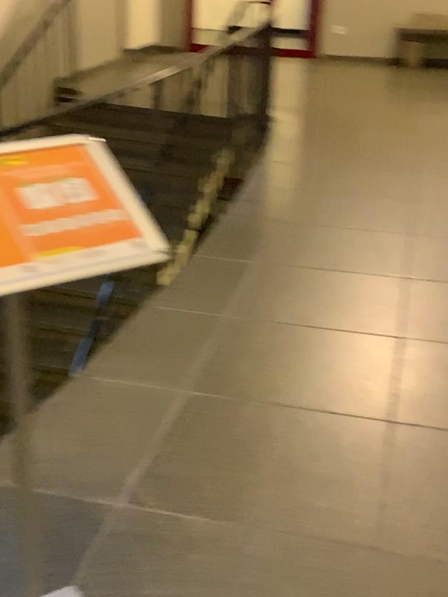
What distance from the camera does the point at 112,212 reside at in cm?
152

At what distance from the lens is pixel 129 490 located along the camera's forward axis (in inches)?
95.3

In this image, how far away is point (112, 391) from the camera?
2929 mm

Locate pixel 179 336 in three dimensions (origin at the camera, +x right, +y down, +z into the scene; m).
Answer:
(-0.17, 0.15, 3.35)

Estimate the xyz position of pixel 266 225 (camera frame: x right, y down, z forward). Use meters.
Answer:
(0.22, -0.39, 4.65)

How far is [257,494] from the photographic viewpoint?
8.00ft

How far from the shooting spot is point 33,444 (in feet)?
8.54

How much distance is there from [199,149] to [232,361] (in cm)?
181

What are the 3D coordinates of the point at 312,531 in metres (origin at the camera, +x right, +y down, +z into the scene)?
(0.23, 0.61, 2.29)

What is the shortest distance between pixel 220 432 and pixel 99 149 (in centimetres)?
134

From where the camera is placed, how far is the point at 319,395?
2.98m

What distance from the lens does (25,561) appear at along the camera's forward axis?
83.2 inches

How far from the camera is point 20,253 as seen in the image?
54.8 inches

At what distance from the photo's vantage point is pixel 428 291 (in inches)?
153
